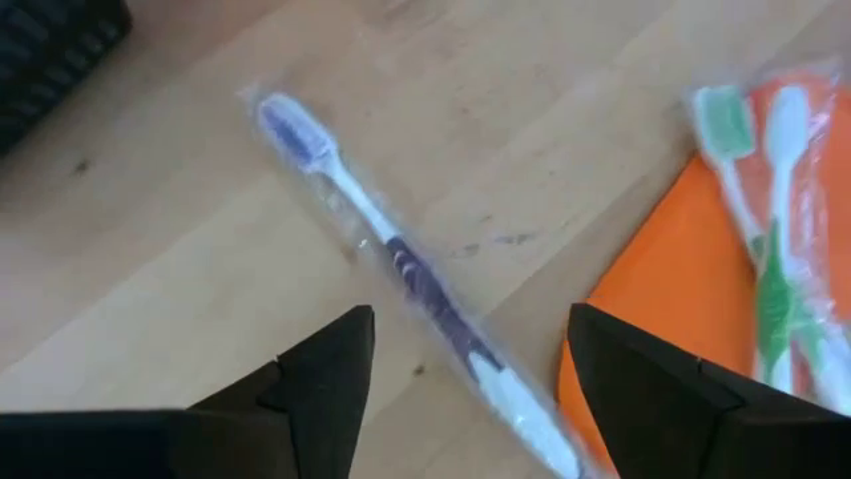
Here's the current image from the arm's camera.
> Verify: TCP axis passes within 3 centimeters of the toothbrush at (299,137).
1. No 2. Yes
1.
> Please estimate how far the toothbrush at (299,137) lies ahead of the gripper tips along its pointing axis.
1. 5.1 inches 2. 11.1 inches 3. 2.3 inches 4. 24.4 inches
3.
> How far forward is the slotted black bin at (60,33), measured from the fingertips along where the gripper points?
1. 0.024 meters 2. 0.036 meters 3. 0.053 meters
2.
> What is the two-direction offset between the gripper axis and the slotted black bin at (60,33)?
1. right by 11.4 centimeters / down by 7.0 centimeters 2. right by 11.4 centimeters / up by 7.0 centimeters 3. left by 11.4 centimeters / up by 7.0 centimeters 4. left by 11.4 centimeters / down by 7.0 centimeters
3.
